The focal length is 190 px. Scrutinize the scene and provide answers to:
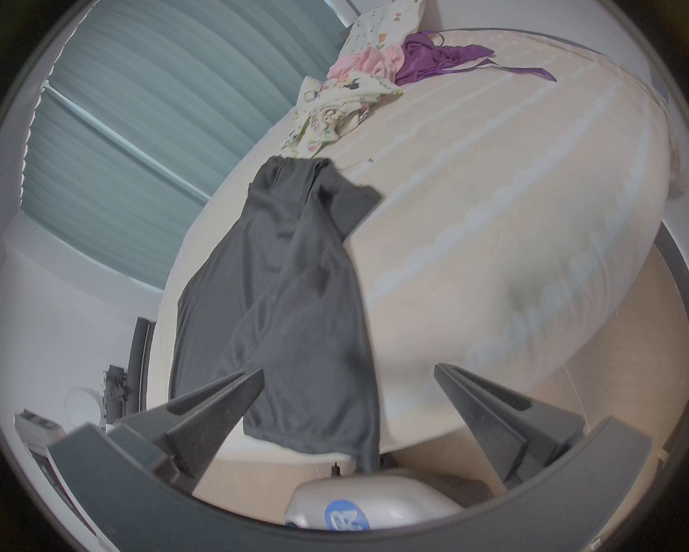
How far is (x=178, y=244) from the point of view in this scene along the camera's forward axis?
1.582 m

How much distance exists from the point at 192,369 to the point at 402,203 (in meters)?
0.443

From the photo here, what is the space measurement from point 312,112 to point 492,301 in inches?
15.71

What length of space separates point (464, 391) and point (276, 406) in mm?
158

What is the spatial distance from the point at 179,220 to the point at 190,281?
62.44 inches

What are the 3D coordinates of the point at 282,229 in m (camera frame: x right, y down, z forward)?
(-0.088, -0.065, 0.256)

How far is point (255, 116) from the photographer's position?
107.1cm

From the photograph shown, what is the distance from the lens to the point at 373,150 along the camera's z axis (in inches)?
8.81

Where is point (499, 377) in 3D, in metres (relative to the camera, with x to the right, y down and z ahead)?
(0.090, 0.059, 0.081)

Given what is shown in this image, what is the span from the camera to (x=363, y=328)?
5.27 inches

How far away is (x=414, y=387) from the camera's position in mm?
106

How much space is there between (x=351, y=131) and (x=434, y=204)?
9.99 inches

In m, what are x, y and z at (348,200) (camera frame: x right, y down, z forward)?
(0.005, -0.085, 0.202)

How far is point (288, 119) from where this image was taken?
2.435ft

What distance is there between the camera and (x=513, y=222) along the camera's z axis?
102 millimetres

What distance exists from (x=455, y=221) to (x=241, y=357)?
26.0 cm

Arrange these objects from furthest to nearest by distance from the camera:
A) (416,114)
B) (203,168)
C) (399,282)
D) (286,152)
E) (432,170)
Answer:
(203,168) → (286,152) → (416,114) → (432,170) → (399,282)

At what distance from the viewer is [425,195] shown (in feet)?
0.499

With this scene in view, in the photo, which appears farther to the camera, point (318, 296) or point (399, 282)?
point (318, 296)

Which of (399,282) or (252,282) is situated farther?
(252,282)

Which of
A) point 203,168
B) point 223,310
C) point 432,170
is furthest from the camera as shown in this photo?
point 203,168

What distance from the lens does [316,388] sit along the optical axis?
5.27 inches

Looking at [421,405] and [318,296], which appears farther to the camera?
[318,296]
